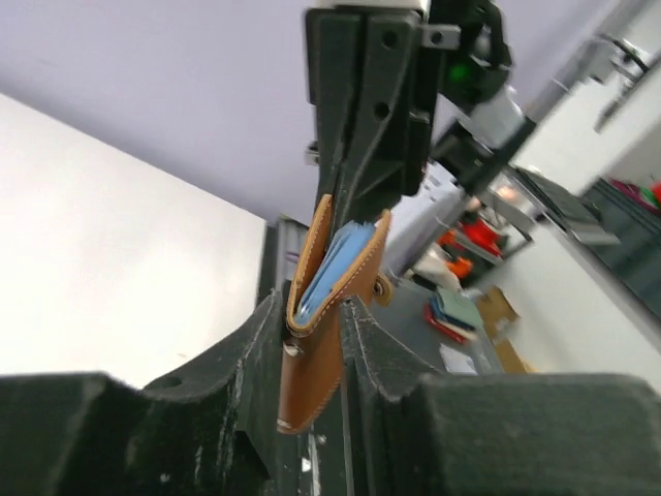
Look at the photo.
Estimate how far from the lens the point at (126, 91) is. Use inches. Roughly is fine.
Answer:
Maybe 27 in.
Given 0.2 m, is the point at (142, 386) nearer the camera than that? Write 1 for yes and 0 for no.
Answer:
0
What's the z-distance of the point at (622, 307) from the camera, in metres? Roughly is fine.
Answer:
It's about 2.27 m away.
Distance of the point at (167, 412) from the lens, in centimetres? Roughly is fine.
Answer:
The camera is 4 cm from the point at (167, 412).
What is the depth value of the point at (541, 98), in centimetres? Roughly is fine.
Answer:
75 cm, roughly.
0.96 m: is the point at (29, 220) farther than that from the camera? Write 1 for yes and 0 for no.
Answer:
0
